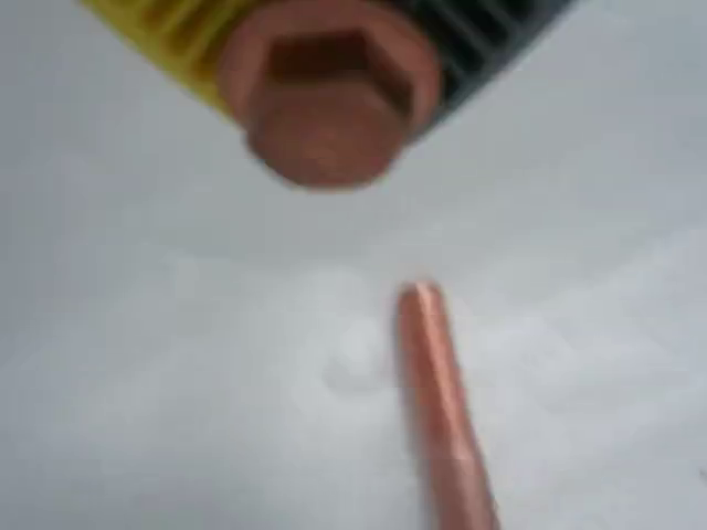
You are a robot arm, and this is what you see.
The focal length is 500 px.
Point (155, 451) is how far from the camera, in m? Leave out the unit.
0.223
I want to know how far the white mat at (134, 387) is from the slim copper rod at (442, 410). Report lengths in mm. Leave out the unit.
131
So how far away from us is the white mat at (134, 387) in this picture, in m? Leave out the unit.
0.219
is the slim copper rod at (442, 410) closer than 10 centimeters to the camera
No.
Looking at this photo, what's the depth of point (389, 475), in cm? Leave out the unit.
21.1
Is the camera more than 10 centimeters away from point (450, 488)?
Yes.
